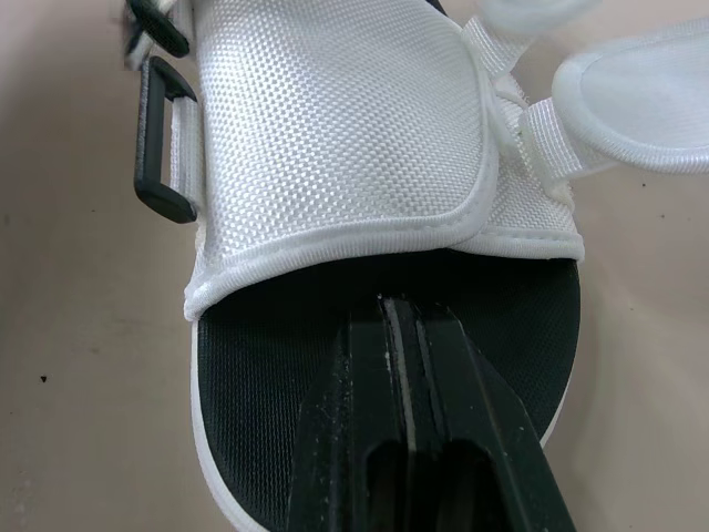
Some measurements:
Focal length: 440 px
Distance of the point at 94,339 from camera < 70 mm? No
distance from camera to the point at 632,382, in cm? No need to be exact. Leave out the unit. 11
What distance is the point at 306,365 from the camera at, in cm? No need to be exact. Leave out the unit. 9
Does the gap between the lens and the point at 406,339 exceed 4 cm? Yes
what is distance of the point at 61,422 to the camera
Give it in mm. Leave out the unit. 96
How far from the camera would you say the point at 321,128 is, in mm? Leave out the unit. 90
